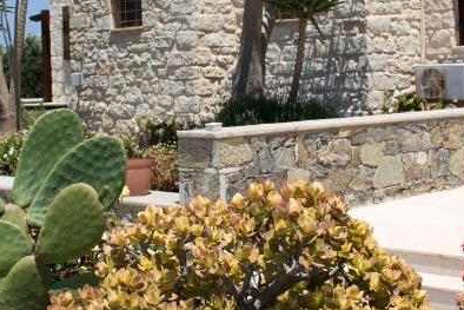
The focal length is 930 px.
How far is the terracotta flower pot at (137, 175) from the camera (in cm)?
928.1
